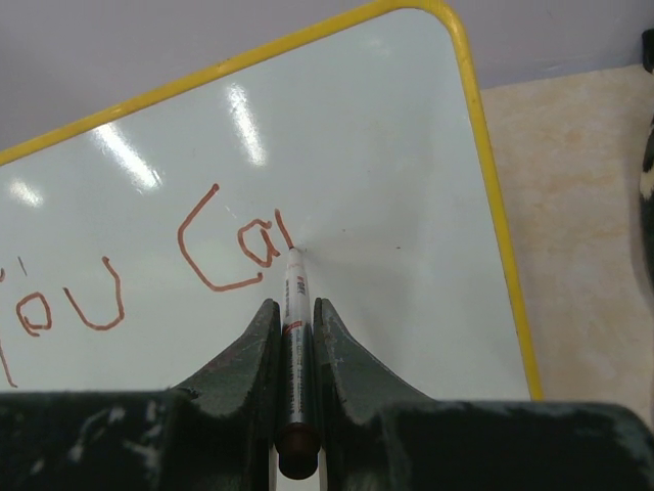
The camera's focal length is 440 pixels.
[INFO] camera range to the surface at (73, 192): 21.7 cm.
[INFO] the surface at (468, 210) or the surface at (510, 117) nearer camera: The surface at (468, 210).
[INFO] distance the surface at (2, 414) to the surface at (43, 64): 62.9 cm.
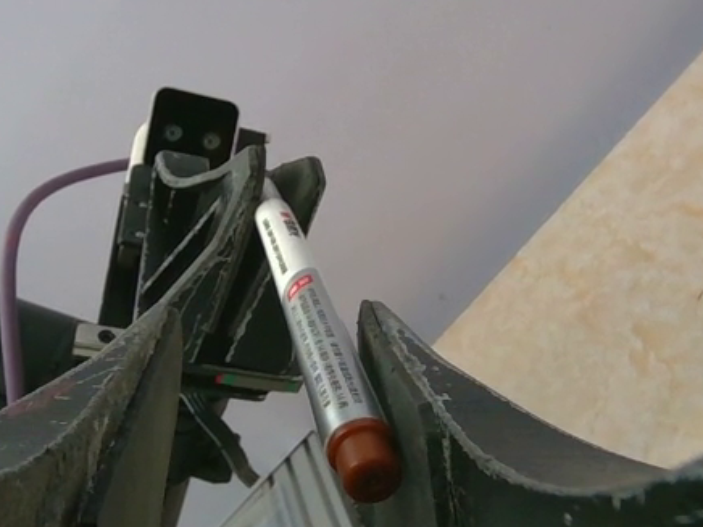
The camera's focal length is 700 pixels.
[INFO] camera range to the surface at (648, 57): 75.6 cm.
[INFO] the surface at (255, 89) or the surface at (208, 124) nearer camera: The surface at (208, 124).
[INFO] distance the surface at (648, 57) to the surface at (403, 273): 34.7 cm.
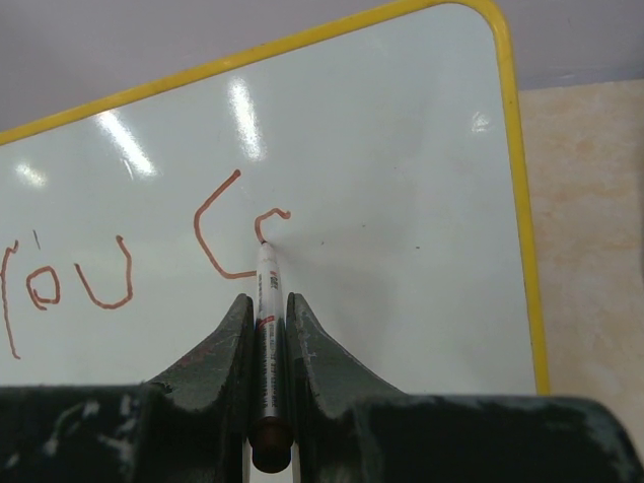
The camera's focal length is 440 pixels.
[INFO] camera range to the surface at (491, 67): 18.2 cm.
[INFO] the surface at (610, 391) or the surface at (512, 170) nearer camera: The surface at (512, 170).
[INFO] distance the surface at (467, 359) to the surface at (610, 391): 15.3 cm.
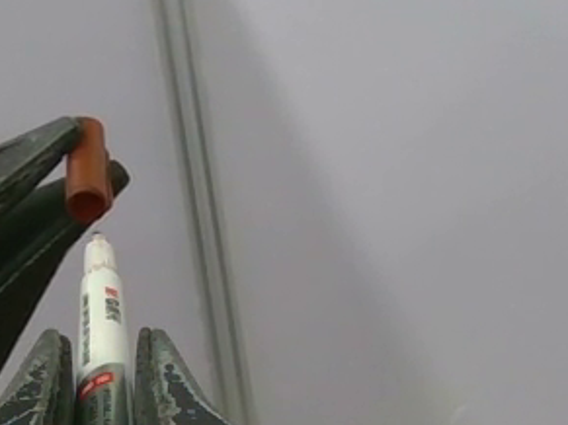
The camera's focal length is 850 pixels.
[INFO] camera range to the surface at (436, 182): 80.4 cm.
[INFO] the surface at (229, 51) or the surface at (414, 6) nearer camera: The surface at (414, 6).
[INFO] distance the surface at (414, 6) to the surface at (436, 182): 15.9 cm.
